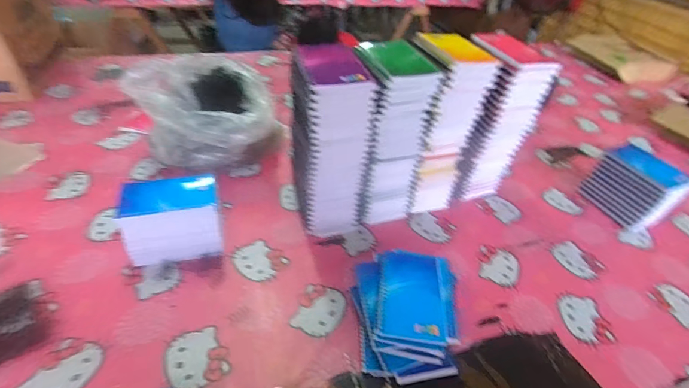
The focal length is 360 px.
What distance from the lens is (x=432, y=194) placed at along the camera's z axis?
28.86 inches

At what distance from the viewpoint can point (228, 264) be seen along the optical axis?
573 millimetres

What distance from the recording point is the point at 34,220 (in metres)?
0.61

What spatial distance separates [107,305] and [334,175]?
0.37 m

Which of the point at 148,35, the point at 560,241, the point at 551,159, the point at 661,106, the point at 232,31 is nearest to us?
the point at 560,241

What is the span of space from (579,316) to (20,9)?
135.6cm

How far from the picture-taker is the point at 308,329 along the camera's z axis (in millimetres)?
505

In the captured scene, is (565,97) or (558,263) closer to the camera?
(558,263)

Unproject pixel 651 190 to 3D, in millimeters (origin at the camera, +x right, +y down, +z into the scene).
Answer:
(579, -7, 679)

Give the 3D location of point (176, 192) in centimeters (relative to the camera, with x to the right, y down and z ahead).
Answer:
(-25.6, -0.2, 54.9)

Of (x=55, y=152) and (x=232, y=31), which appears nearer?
(x=55, y=152)

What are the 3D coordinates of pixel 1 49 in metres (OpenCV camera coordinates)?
(-0.795, -0.335, 0.835)

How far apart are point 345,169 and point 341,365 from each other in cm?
28.0

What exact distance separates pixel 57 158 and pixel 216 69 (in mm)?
371

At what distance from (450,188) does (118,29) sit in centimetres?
231.9

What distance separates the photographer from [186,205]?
538 mm

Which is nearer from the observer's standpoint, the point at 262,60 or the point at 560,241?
the point at 560,241

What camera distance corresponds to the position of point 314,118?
0.47 meters

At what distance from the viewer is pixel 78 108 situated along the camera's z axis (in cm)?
90.0

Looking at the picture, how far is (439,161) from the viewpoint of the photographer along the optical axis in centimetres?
68.3

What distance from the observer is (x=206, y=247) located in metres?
0.57

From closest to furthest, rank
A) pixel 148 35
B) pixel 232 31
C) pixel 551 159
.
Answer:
pixel 551 159 → pixel 232 31 → pixel 148 35

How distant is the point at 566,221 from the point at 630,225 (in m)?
0.12
